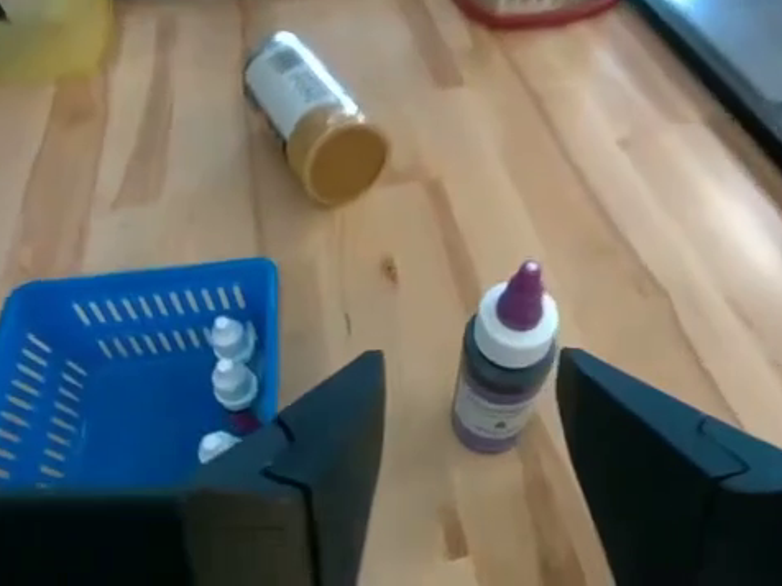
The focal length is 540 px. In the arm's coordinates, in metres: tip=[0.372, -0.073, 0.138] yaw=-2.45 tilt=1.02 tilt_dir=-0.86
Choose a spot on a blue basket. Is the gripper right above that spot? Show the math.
Blue basket: at (91, 412)
Going straight down, the gripper lands at: (465, 549)
Gap right in the picture ≈ -0.175 m
Gap up in the picture ≈ 0.055 m
Picture right, in the arm's axes = (cos(yaw), sin(yaw)) = (cos(-2.45), sin(-2.45)) = (-0.770, -0.638)
Picture up, in the arm's axes = (-sin(yaw), cos(yaw)) = (0.638, -0.770)
Move = gap right × picture right + gap up × picture up = -0.175 × (-0.770, -0.638) + 0.055 × (0.638, -0.770) = (0.170, 0.069) m
New position = tip + move = (0.372, -0.073) + (0.170, 0.069) = (0.542, -0.004) m
Length of the move = √(0.170² + 0.069²) = 0.183 m
Lined up (within 0.02 m)? 0.183 ≥ 0.02, so no
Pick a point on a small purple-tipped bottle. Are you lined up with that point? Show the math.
Small purple-tipped bottle: at (513, 325)
Going straight down, the gripper lands at: (465, 549)
Gap right in the picture ≈ 0.015 m
Gap up in the picture ≈ 0.046 m
Picture right, in the arm's axes = (cos(yaw), sin(yaw)) = (cos(-2.45), sin(-2.45)) = (-0.770, -0.638)
Picture up, in the arm's axes = (-sin(yaw), cos(yaw)) = (0.638, -0.770)
Move = gap right × picture right + gap up × picture up = 0.015 × (-0.770, -0.638) + 0.046 × (0.638, -0.770) = (0.018, -0.045) m
New position = tip + move = (0.372, -0.073) + (0.018, -0.045) = (0.390, -0.118) m
Length of the move = √(0.018² + (-0.045)²) = 0.048 m
Lined up (within 0.02 m)? 0.048 ≥ 0.02, so no
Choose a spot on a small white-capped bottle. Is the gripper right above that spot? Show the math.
Small white-capped bottle: at (235, 386)
Going straight down, the gripper lands at: (465, 549)
Gap right in the picture ≈ -0.093 m
Gap up in the picture ≈ 0.050 m
Picture right, in the arm's axes = (cos(yaw), sin(yaw)) = (cos(-2.45), sin(-2.45)) = (-0.770, -0.638)
Picture up, in the arm's axes = (-sin(yaw), cos(yaw)) = (0.638, -0.770)
Move = gap right × picture right + gap up × picture up = -0.093 × (-0.770, -0.638) + 0.050 × (0.638, -0.770) = (0.104, 0.021) m
New position = tip + move = (0.372, -0.073) + (0.104, 0.021) = (0.476, -0.052) m
Length of the move = √(0.104² + 0.021²) = 0.106 m
Lined up (within 0.02 m)? 0.106 ≥ 0.02, so no
